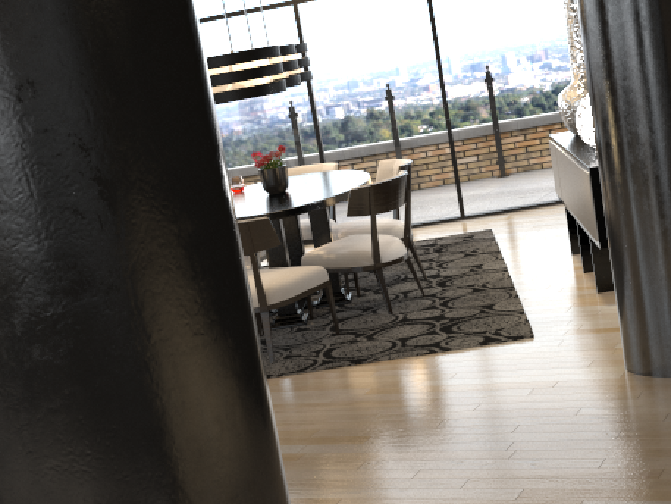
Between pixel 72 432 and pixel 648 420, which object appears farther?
pixel 648 420

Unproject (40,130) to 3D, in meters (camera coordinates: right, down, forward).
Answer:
(-0.46, -0.19, 2.00)

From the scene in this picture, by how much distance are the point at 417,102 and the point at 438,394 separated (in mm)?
5493

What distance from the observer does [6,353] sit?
2.01m

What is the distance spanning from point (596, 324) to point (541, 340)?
1.11 feet

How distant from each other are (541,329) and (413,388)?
3.36 feet

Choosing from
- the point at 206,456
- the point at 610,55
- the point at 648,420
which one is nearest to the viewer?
the point at 206,456

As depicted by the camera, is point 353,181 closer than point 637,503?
No

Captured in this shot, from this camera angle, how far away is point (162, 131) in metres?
2.14

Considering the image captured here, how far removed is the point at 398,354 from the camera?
6.70 meters

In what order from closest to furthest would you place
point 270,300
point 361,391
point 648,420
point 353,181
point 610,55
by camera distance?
point 648,420 → point 610,55 → point 361,391 → point 270,300 → point 353,181

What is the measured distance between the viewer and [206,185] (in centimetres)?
222

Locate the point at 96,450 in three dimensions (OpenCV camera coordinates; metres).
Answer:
(-0.39, 0.32, 2.07)

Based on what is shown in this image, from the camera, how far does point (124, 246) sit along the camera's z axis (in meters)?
2.08

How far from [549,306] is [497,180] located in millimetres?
3930

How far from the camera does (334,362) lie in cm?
678

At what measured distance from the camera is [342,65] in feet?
36.2

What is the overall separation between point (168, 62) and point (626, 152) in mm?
3591

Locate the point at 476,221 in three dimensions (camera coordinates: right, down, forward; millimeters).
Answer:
(1175, -252, 10934)

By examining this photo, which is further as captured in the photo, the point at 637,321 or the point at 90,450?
the point at 637,321

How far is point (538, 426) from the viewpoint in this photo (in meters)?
5.17

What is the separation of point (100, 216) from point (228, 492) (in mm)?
534

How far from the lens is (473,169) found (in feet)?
36.4
